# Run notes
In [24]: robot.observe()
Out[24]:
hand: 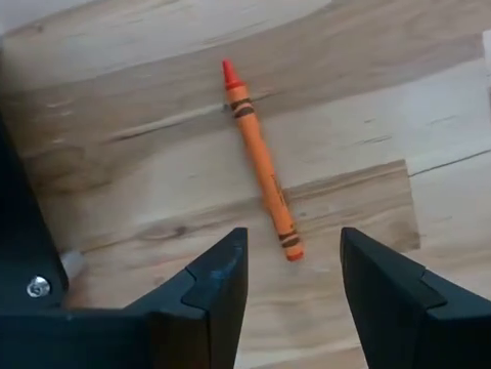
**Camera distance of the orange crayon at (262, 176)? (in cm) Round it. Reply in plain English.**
The orange crayon at (262, 176) sits about 14 cm away.

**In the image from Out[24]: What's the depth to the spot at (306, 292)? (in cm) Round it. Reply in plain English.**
Depth: 16 cm.

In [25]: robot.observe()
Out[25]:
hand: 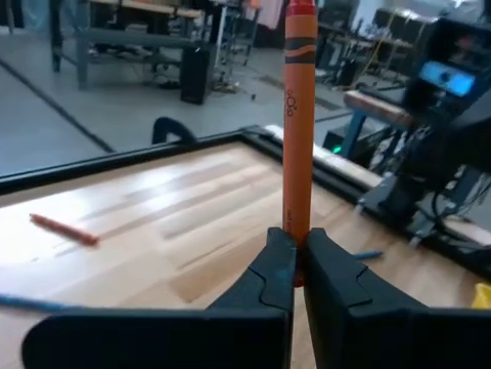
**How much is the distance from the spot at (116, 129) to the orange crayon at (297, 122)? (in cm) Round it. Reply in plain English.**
About 287 cm.

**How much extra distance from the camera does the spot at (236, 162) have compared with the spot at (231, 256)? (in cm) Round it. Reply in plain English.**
Estimated 24 cm.

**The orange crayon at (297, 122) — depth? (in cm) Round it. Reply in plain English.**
Roughly 9 cm.

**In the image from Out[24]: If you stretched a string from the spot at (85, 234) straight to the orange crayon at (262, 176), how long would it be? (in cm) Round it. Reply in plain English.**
Approximately 9 cm.

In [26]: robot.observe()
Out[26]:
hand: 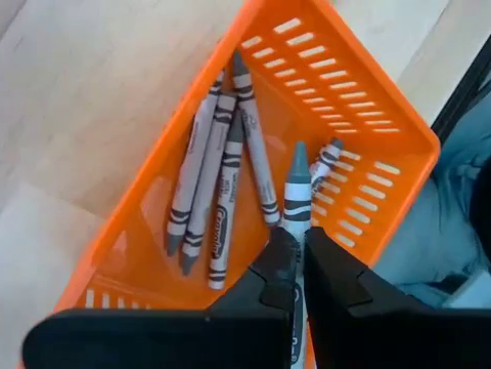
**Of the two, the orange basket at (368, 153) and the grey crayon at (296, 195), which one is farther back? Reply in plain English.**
Probably the orange basket.

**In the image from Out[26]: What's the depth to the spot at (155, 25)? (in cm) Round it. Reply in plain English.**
14 cm.

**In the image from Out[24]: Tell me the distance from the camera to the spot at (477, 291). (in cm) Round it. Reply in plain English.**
The spot at (477, 291) sits about 15 cm away.

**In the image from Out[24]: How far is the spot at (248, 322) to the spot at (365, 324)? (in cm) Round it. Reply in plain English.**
The distance is about 9 cm.

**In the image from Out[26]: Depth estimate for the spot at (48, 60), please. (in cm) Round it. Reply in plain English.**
Estimated at 13 cm.

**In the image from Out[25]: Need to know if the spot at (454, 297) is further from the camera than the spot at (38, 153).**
no

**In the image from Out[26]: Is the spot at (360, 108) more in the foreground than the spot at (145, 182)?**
no

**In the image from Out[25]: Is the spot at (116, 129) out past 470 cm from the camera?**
no

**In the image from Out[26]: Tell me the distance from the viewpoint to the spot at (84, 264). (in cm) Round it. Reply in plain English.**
About 10 cm.

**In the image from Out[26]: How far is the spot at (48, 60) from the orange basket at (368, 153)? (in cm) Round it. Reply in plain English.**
I'd say 15 cm.

